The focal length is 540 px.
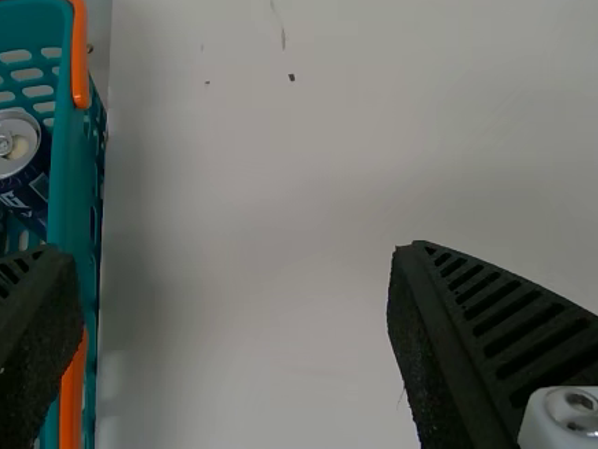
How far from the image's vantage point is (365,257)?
1.006 feet

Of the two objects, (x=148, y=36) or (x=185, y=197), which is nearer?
(x=185, y=197)

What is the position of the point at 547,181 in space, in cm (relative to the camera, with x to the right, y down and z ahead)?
(14.6, -2.5, 32.0)

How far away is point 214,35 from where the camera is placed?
38.1 cm

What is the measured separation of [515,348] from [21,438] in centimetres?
8.3

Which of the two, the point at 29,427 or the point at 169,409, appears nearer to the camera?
the point at 29,427

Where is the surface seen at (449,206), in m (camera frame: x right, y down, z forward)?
(0.087, -0.011, 0.317)

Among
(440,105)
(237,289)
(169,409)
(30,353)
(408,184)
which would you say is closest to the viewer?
(30,353)

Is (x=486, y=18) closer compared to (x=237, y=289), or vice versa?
(x=237, y=289)

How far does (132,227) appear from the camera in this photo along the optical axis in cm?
32.2

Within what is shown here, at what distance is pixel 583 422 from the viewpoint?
6.7 centimetres

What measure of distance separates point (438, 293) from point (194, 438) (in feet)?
0.686

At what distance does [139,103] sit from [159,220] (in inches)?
3.63

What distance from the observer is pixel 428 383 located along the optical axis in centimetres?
9.3

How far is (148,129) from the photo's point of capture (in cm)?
35.1

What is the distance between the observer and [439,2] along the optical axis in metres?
0.382

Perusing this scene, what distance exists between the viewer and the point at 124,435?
0.895 ft

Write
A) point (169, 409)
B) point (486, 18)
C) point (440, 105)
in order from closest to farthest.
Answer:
point (169, 409) → point (440, 105) → point (486, 18)

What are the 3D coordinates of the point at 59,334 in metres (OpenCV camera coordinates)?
(-0.049, 0.022, 0.106)

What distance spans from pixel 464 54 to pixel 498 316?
1.007 feet

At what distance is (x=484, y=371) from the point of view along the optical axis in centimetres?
8.3

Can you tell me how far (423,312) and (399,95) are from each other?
10.82 inches

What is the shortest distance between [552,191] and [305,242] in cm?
14.7
